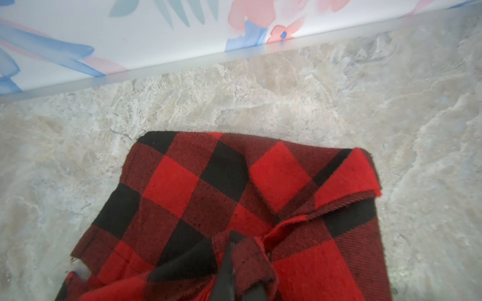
lateral and vertical fingertip move to the cloth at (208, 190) (m; positive means left and up) ... (+0.022, +0.000)
the cloth depth along approach from the jaw tips (m) ... 0.049
